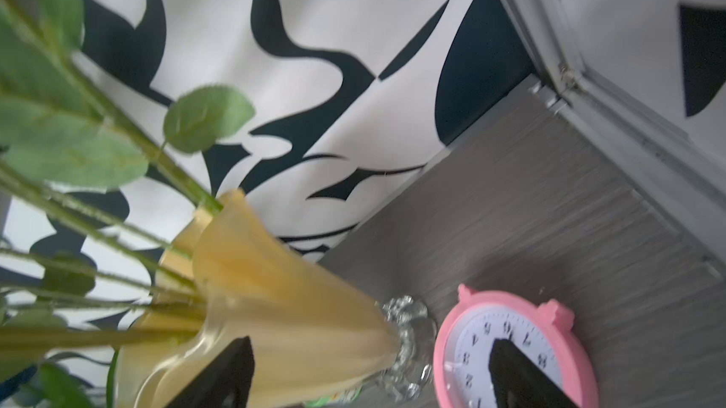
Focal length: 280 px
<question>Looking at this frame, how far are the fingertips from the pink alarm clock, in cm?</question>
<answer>About 16.5 cm.</answer>
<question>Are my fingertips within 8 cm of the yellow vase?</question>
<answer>Nope.</answer>
